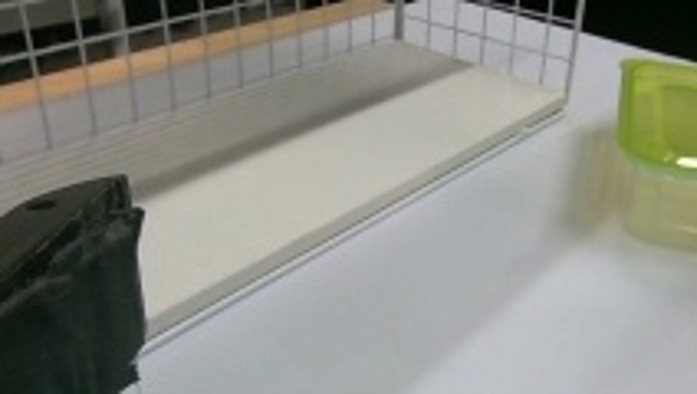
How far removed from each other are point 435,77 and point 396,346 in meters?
0.260

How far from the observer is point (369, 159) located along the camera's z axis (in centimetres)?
39.4

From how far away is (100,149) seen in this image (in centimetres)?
39.9

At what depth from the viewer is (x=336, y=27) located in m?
0.622

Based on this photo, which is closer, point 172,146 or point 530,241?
point 530,241

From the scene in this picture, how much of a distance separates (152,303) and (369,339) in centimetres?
8.6

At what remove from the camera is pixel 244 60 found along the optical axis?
1.765 ft

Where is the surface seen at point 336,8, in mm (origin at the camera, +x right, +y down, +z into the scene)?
(-10, -180, 680)

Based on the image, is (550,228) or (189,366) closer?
(189,366)

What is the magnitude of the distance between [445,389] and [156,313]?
0.374 feet

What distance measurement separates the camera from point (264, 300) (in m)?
0.310

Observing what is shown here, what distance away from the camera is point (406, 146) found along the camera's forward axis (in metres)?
0.408

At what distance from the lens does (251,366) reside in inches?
10.88

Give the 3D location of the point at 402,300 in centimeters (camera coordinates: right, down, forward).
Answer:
(2.4, 4.5, 30.9)

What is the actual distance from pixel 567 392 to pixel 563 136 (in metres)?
0.229

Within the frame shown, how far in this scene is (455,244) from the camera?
347 millimetres

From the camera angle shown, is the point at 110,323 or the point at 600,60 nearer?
the point at 110,323
